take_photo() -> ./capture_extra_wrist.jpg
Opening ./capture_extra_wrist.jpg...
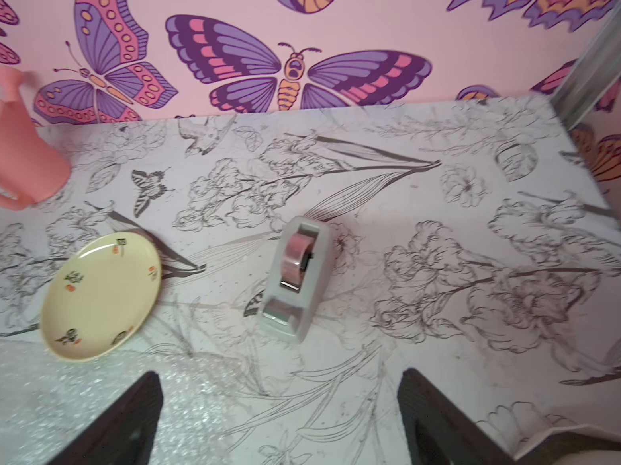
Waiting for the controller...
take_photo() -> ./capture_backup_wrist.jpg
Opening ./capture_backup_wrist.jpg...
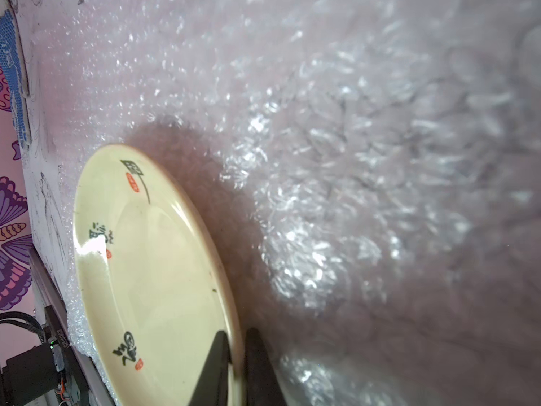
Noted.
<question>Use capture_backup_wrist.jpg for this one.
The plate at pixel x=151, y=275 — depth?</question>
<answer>14.2 centimeters</answer>
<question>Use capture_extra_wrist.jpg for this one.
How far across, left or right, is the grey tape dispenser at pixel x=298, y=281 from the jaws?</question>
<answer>Right 1.7 centimeters</answer>
